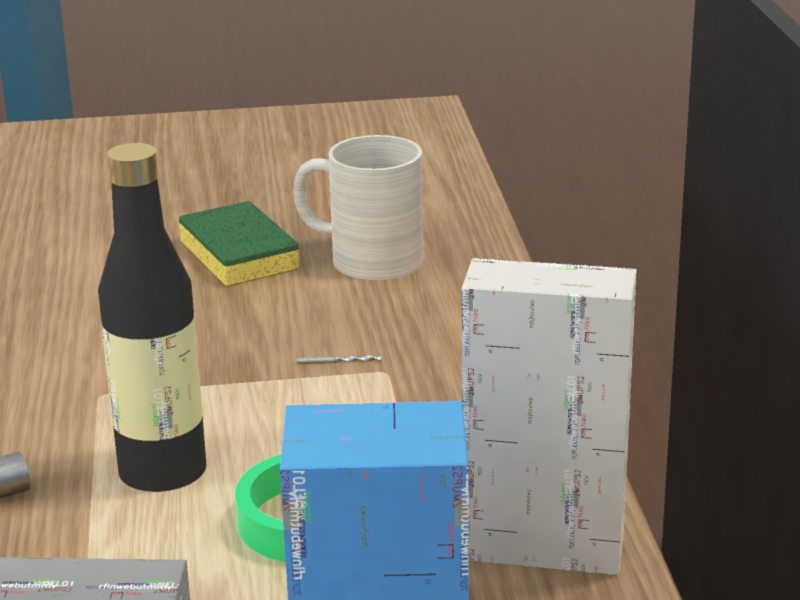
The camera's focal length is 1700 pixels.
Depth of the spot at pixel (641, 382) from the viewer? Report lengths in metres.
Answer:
Approx. 2.49 metres.
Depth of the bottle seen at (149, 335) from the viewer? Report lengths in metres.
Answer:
Approx. 1.08 metres.
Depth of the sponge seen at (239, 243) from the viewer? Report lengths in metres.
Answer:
Approx. 1.42 metres.
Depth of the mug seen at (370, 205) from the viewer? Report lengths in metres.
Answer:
Approx. 1.38 metres.
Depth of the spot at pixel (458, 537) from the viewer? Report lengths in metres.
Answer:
Approx. 0.87 metres.
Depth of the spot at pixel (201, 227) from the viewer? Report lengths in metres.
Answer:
Approx. 1.45 metres.
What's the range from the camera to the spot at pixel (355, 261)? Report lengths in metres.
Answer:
Approx. 1.41 metres.
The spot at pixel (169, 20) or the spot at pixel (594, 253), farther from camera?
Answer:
The spot at pixel (169, 20).
